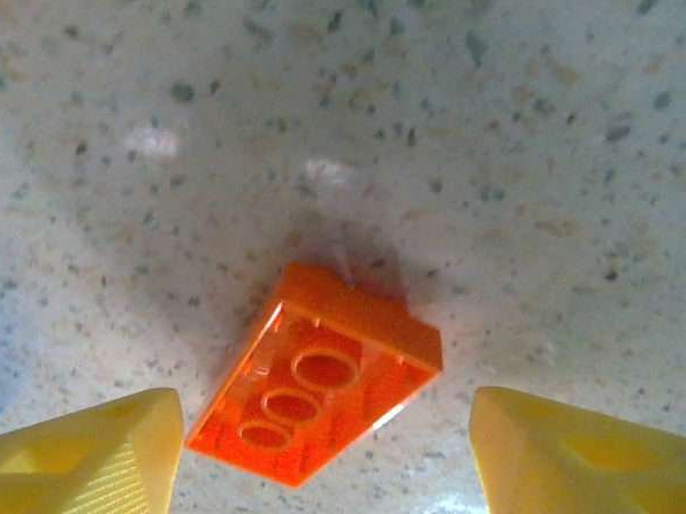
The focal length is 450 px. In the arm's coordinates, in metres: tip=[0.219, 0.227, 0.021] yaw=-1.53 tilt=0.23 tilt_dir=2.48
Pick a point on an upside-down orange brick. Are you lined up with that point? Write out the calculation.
Upside-down orange brick: at (318, 388)
Going straight down, the gripper lands at: (326, 409)
Error right in the image ≈ -0.001 m
Error up in the image ≈ 0.010 m
Image right, in the arm's axes = (cos(yaw), sin(yaw)) = (cos(-1.53), sin(-1.53)) = (0.041, -0.999)
Image up, in the arm's axes = (-sin(yaw), cos(yaw)) = (0.999, 0.041)
Move = error right * image right + error up * image up = -0.001 * (0.041, -0.999) + 0.010 * (0.999, 0.041) = (0.010, 0.001) m
Target = tip + move = (0.219, 0.227) + (0.010, 0.001) = (0.229, 0.228) m
Length of the move = sqrt(0.010^2 + 0.001^2) = 0.010 m
Lined up (within 0.02 m)? 0.010 < 0.02, so yes
